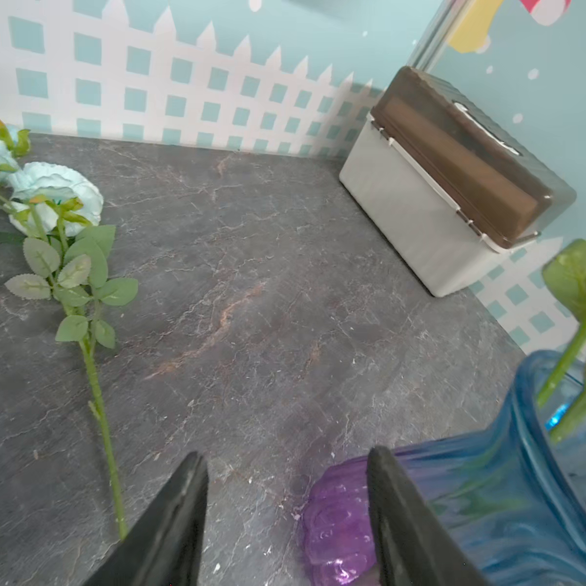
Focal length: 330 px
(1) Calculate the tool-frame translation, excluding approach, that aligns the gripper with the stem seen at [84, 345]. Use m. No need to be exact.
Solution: Left: 0.17 m, then down: 0.08 m.
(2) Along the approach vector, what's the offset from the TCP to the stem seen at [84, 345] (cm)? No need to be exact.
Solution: About 16 cm.
